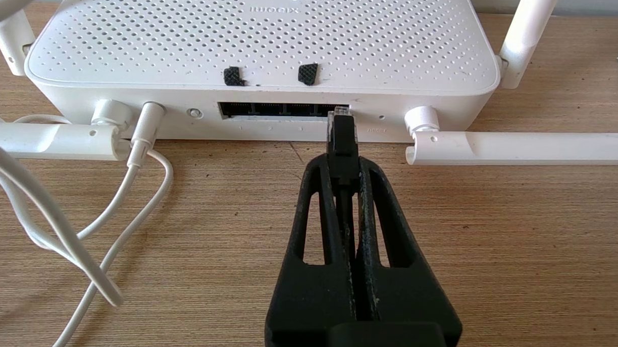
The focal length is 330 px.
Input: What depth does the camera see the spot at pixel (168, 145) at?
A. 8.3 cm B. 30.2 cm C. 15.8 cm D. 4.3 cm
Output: C
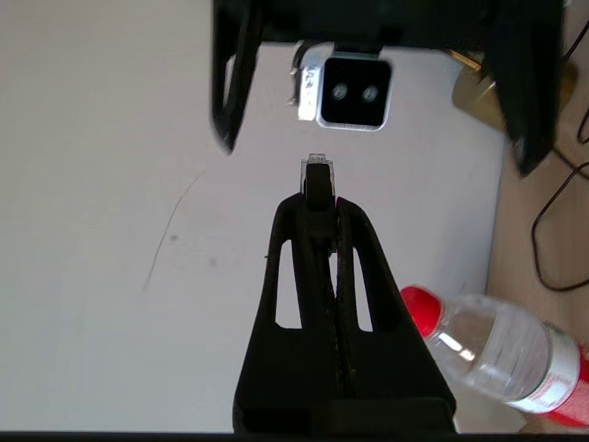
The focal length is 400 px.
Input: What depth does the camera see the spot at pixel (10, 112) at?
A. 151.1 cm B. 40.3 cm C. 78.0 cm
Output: B
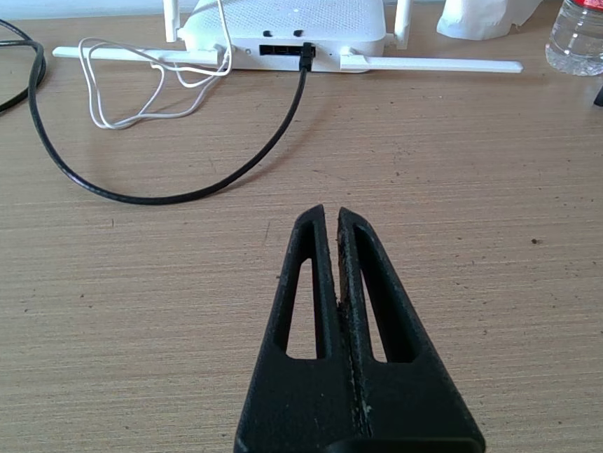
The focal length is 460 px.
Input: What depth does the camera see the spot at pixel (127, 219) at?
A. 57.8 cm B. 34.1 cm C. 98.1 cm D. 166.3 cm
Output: B
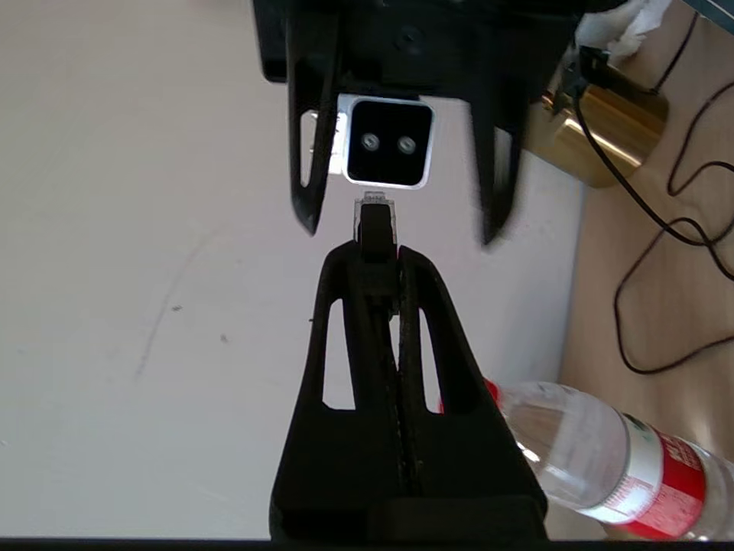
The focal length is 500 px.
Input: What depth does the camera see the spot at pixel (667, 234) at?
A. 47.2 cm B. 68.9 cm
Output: A
